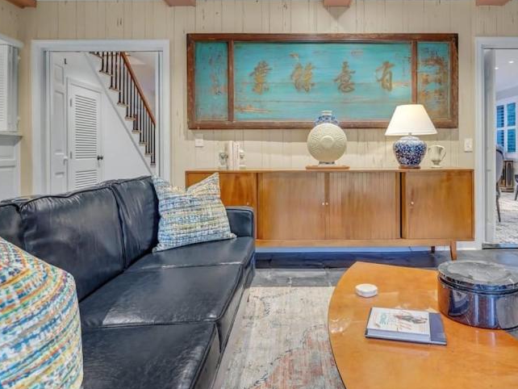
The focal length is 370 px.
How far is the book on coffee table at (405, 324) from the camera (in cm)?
122.0
